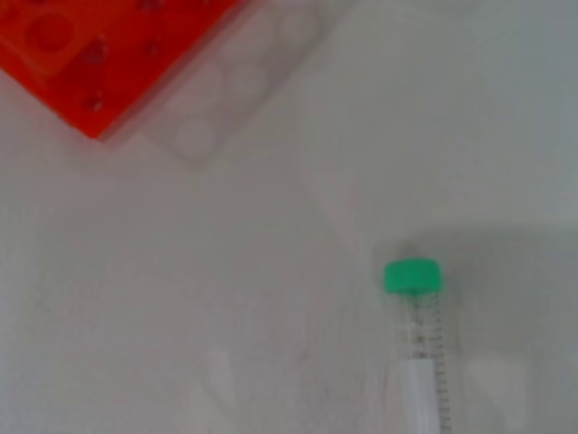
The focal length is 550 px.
Give me the direct distance from the point at [432, 92] to the point at [289, 385]. I need it in cm. 15.6 centimetres
Give me the direct distance from the point at [164, 184] to the point at [471, 22]. I need it in cm. 17.7 centimetres
Give me the direct distance from the point at [202, 220] to the point at [282, 406]. I need it in cm. 8.8 centimetres
Find the depth of the point at [543, 206]. I need it in cm. 26.0 centimetres
I want to know how far the point at [471, 22] is from the camera. I need it in cm. 28.6 centimetres
Find the distance between the point at [432, 92] and the camera. I need it in cm. 27.3 centimetres
